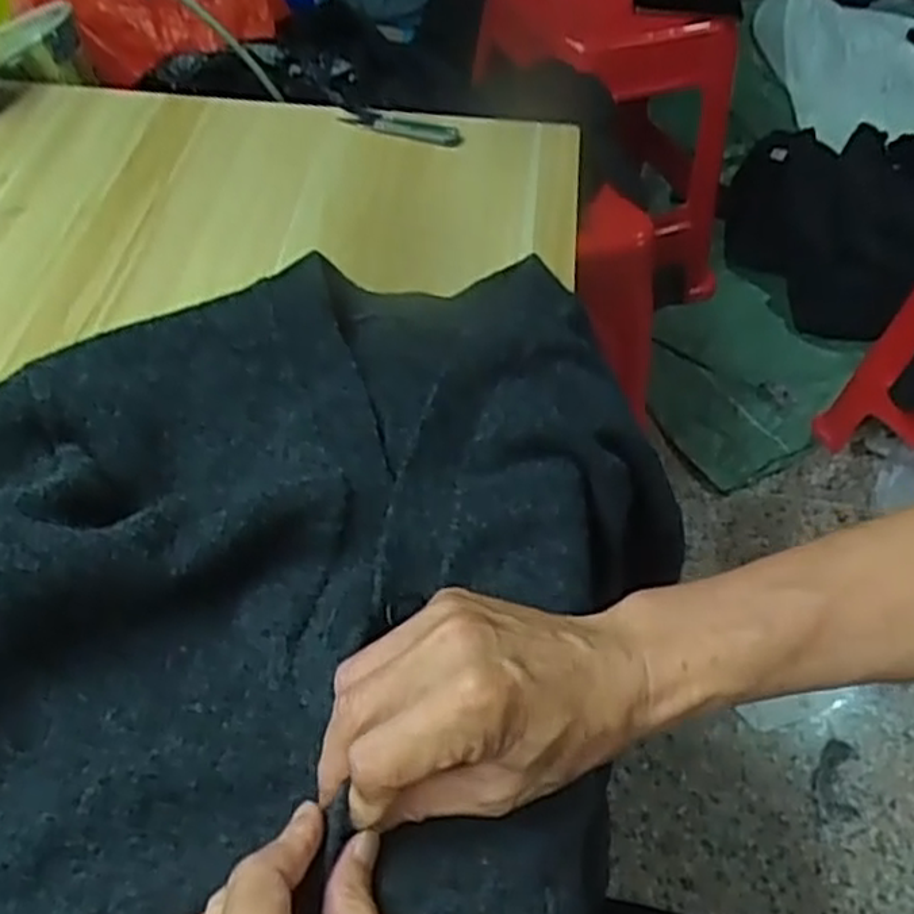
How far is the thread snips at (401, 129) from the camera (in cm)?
75.7
